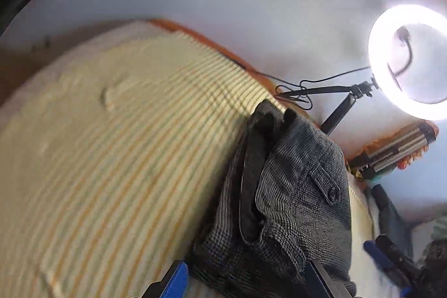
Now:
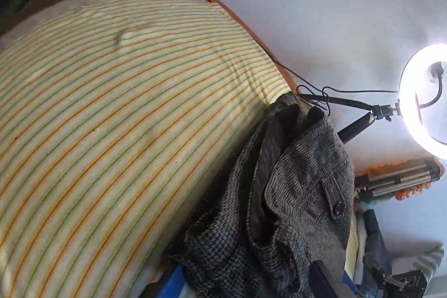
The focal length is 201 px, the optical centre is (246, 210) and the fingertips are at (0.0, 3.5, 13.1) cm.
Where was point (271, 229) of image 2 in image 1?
[259, 228]
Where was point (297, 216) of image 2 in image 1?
[291, 210]
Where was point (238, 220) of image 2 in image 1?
[231, 226]
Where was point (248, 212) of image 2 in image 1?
[239, 218]
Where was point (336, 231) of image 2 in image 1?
[337, 215]
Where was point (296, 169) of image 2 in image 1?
[282, 170]
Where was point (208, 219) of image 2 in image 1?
[208, 231]
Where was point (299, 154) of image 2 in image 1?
[282, 156]
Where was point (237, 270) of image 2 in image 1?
[239, 265]
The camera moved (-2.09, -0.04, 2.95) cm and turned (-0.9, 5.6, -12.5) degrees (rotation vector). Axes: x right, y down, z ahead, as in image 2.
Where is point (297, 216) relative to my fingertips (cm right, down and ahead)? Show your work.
Match in image 1: (291, 210)
Lens distortion: small
Without the rotation = (291, 210) rotated by (0.9, -5.6, 12.5) degrees = (270, 214)
Parallax in x = 270 - 297 = -27 px
Pixels from centre = 270 - 246 = 24 px
Depth = (focal length * move right - pixels from centre * move ahead) / parallax = (201 * (-2.09) - 24 * 2.95) / (-27) = (-420.09 - 70.8) / (-27) = -490.89 / (-27) = 18.2 cm
Right of the camera = (x - centre x) * depth / focal length = (297 - 246) * 18.2 / 201 = 4.6 cm
Down from the camera = (y - centre y) * depth / focal length = (216 - 210) * 18.2 / 201 = 0.5 cm
From the fingertips = (right, down, depth) - fingertips = (4.6, 0.5, 18.2) - (0.0, 3.5, 13.1) = (4.6, -3.0, 5.1) cm
Would the fingertips close on that exact spot? no
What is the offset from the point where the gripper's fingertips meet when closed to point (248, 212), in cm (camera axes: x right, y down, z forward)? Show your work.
Match in image 1: (239, 218)
Lens distortion: small
Without the rotation = (239, 218) rotated by (0.9, -5.6, 12.5) degrees = (218, 211)
Parallax in x = 218 - 248 = -30 px
Pixels from centre = 218 - 246 = -28 px
Depth = (focal length * move right - pixels from centre * move ahead) / parallax = (201 * (-2.09) - (-28) * 2.95) / (-30) = (-420.09 - (-82.6)) / (-30) = -337.49 / (-30) = 11.2 cm
Right of the camera = (x - centre x) * depth / focal length = (248 - 246) * 11.2 / 201 = 0.1 cm
Down from the camera = (y - centre y) * depth / focal length = (212 - 210) * 11.2 / 201 = 0.1 cm
From the fingertips = (right, down, depth) - fingertips = (0.1, 0.1, 11.2) - (0.0, 3.5, 13.1) = (0.1, -3.4, -1.9) cm
Would the fingertips close on that exact spot? no
